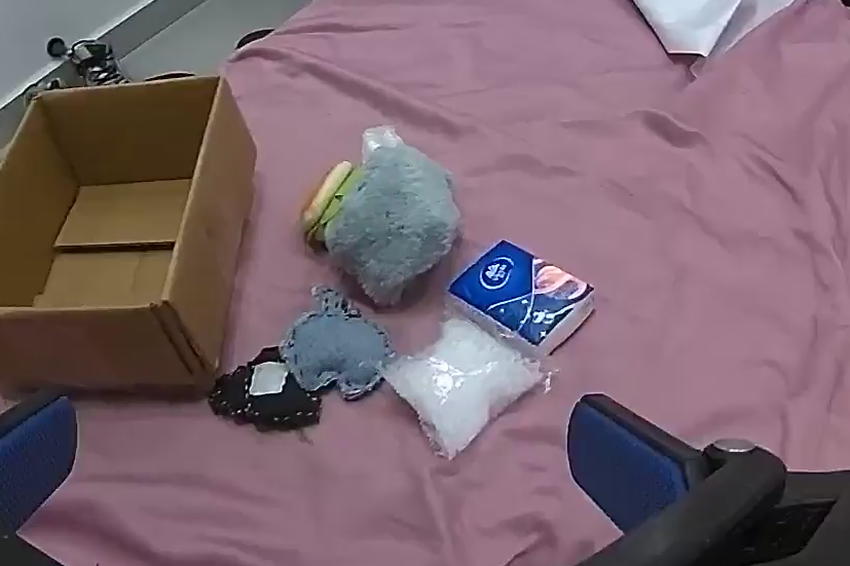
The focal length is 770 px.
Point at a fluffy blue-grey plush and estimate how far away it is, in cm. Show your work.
Location: (392, 228)
Endpoints: (340, 267), (444, 168)
Span in pixels = sqrt((444 - 340)^2 + (267 - 168)^2) = 144 px
Actual span: about 8.1 cm
Depth = focal length * actual span / span in pixels = 770 * 8.1 / 144 = 43.3 cm
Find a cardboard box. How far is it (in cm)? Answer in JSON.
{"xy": [95, 265], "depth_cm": 50.8}
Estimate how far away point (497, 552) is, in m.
0.32
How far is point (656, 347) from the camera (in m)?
0.37
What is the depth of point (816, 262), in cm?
37.6
